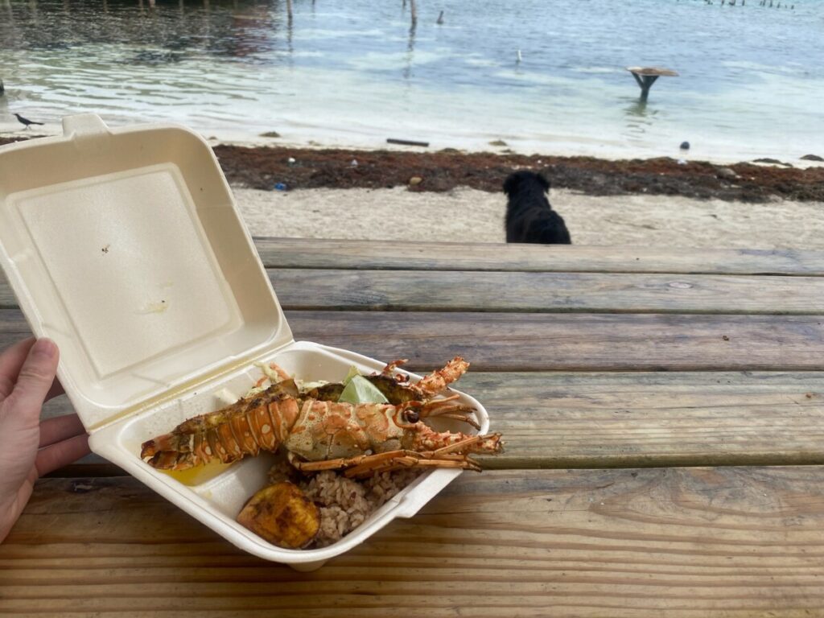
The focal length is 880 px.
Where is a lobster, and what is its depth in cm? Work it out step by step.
Position in the image: (333, 428)
Edges: (142, 446), (499, 434)
Size in the image = sqrt((499 - 142)^2 + (446 - 434)^2) = 357 px
True size ≈ 24.5 cm
Depth = focal length * true size / size in the image = 880 * 24.5 / 357 = 60.4 cm
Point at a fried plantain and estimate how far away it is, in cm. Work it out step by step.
Position in the image: (282, 516)
Edges: (245, 505), (319, 526)
Size in the image = sqrt((319 - 245)^2 + (526 - 505)^2) = 77 px
True size ≈ 4.9 cm
Depth = focal length * true size / size in the image = 880 * 4.9 / 77 = 56.0 cm
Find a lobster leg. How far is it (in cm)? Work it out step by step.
Position in the image: (392, 461)
Edges: (295, 467), (473, 459)
Size in the image = sqrt((473 - 295)^2 + (467 - 459)^2) = 178 px
True size ≈ 11.7 cm
Depth = focal length * true size / size in the image = 880 * 11.7 / 178 = 57.8 cm
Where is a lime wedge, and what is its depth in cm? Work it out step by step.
Position in the image: (361, 392)
Edges: (340, 393), (388, 400)
Size in the image = sqrt((388 - 340)^2 + (400 - 393)^2) = 49 px
True size ≈ 3.5 cm
Depth = focal length * true size / size in the image = 880 * 3.5 / 49 = 62.9 cm
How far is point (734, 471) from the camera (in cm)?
65.6
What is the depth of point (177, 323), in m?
0.73
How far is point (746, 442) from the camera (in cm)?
69.1
